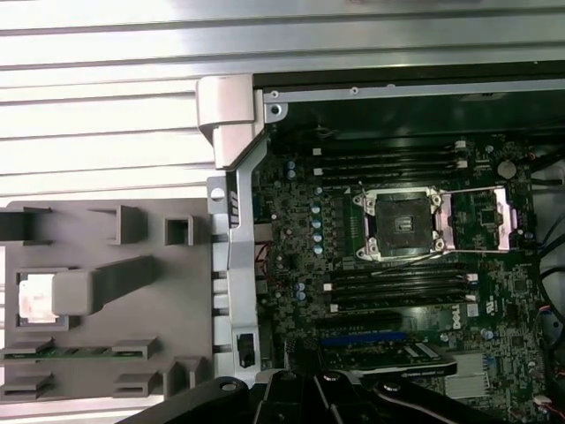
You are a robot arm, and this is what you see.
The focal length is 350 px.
- Along the viewing direction, how far away is the cpu seen at 34,298?
- 354mm
- Looking at this photo, what's the depth of the socket seen at 402,225?
- 363mm
- What distance is point 275,117 from the camera at?
- 218mm
- Give the 3D distance separating point 188,313 and the cpu seen at 34,298.
- 155mm
- What's the camera depth reading for point 229,122?
- 214mm
